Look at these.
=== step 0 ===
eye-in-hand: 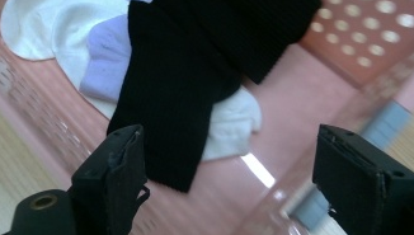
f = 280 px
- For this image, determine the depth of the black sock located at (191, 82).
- roughly 0.212 m
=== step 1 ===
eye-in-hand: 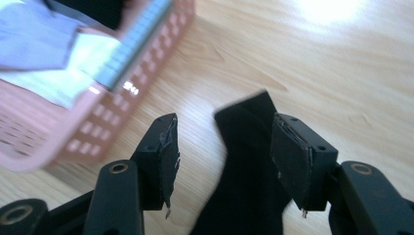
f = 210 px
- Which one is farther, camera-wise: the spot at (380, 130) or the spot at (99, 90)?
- the spot at (380, 130)
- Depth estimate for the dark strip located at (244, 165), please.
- roughly 0.195 m
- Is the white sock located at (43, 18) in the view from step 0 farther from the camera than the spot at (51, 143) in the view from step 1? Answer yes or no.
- yes
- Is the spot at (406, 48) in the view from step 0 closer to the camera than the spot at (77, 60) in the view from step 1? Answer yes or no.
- yes
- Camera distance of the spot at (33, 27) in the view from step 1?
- roughly 0.226 m
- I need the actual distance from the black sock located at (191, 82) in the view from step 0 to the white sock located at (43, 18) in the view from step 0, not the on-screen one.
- roughly 0.153 m
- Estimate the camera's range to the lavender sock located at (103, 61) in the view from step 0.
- roughly 0.221 m
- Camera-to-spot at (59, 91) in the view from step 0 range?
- roughly 0.232 m
